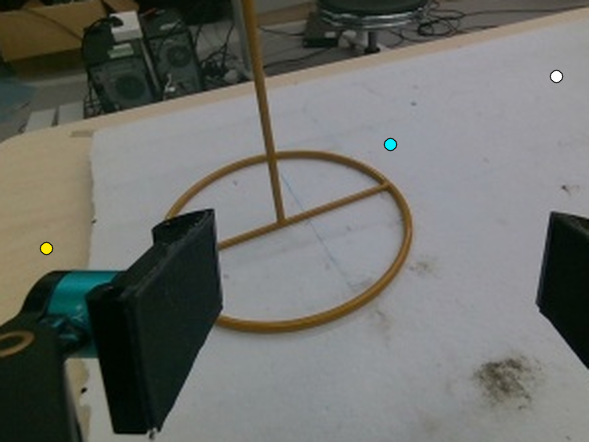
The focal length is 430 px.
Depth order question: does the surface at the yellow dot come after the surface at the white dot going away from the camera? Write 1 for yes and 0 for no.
0
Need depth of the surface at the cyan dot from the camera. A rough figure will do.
34 centimeters
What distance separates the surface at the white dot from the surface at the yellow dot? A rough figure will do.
47 centimeters
